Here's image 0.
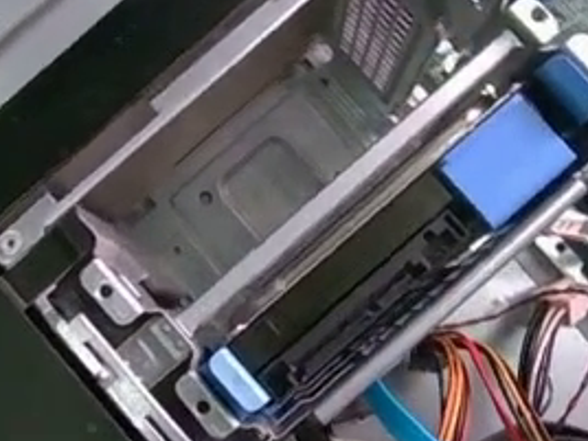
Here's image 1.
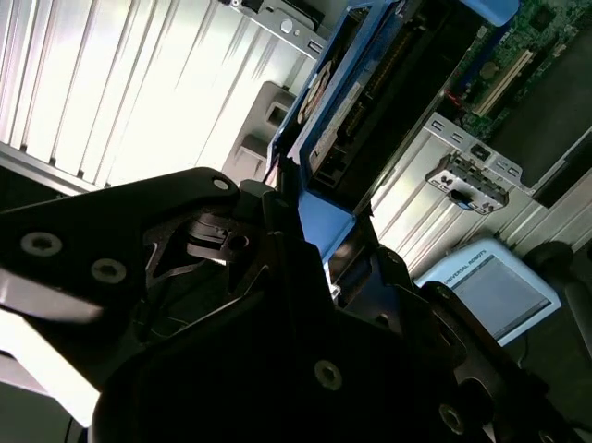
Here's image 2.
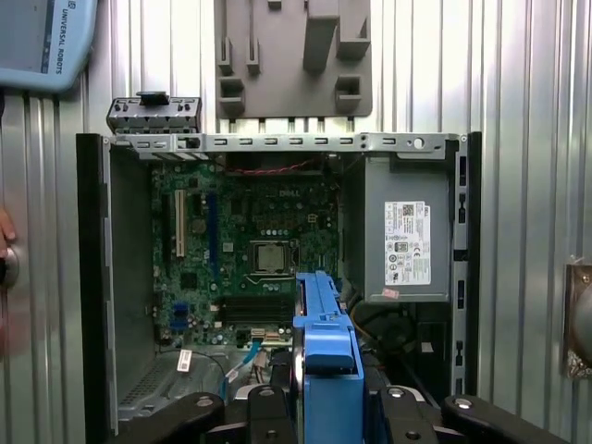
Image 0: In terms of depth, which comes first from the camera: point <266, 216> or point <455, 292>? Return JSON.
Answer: {"result": "point <455, 292>"}
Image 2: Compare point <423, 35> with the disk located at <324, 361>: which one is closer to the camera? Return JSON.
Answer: {"result": "disk located at <324, 361>"}
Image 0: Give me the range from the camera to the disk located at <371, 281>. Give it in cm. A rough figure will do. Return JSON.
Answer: {"result_cm": 21}
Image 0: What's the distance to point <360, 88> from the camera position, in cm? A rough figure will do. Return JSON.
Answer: {"result_cm": 37}
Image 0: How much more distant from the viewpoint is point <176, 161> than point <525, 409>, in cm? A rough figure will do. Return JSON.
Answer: {"result_cm": 7}
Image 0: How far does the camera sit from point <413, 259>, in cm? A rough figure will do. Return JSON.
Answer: {"result_cm": 22}
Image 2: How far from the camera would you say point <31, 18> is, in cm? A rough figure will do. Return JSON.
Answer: {"result_cm": 45}
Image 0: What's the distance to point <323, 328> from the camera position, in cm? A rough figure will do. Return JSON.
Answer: {"result_cm": 21}
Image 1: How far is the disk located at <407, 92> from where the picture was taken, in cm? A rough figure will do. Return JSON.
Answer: {"result_cm": 12}
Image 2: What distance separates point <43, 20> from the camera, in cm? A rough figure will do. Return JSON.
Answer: {"result_cm": 45}
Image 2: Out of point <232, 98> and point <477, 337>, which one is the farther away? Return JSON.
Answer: {"result": "point <232, 98>"}
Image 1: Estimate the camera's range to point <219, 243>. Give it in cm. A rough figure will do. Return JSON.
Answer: {"result_cm": 11}
